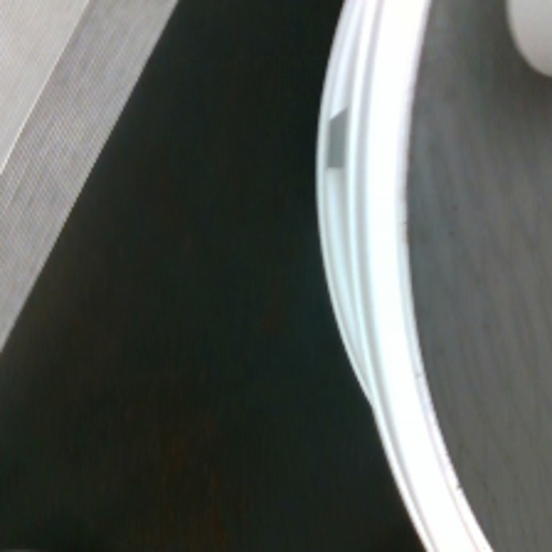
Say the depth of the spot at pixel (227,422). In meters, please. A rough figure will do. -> 0.39
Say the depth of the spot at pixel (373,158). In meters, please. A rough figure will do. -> 0.20
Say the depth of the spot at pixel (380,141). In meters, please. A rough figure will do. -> 0.20
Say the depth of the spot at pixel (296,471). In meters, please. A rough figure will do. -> 0.39
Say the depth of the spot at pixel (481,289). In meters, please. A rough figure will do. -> 0.21
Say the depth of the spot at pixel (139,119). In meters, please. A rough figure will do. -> 0.37
